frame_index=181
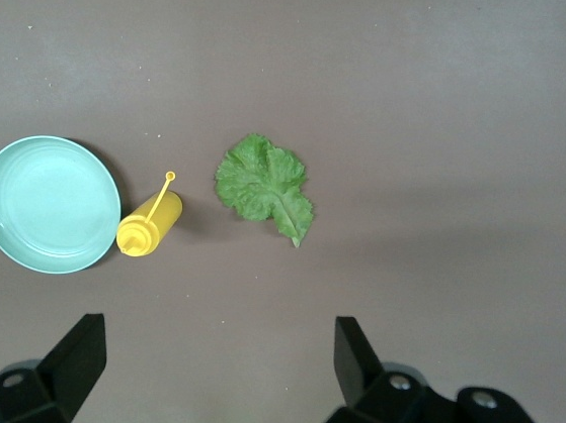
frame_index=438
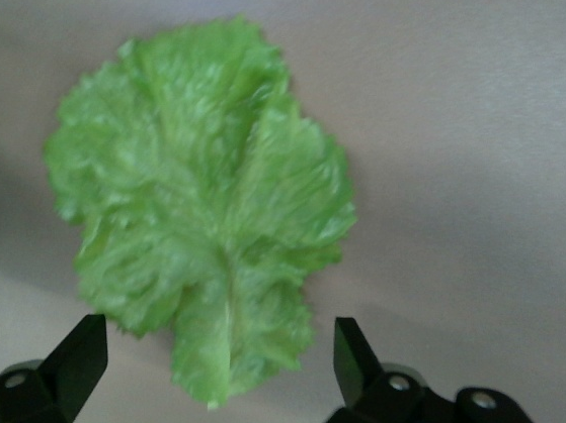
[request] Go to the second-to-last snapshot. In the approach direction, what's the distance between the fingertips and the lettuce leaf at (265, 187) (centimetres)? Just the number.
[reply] 38.3
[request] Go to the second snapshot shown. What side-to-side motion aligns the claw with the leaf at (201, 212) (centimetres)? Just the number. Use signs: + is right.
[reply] -0.8
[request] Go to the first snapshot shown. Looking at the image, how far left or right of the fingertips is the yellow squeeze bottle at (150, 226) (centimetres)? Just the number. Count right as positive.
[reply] -9.3
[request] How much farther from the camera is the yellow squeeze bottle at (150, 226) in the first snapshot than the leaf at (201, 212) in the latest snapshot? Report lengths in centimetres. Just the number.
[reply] 26.6
